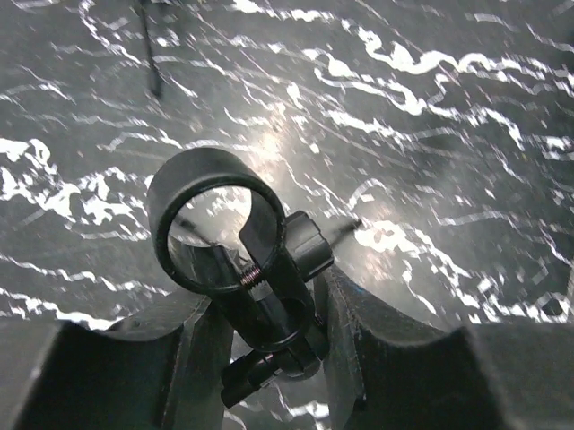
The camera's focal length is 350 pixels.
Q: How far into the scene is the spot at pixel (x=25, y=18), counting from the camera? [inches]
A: 12.7 inches.
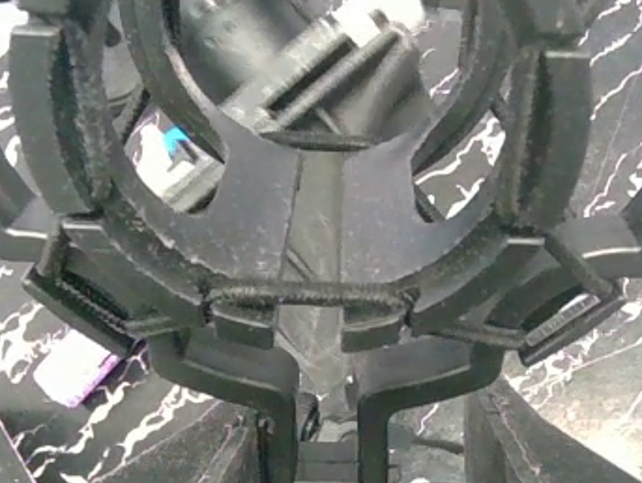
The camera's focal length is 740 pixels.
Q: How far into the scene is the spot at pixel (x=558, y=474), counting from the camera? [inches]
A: 3.4 inches.
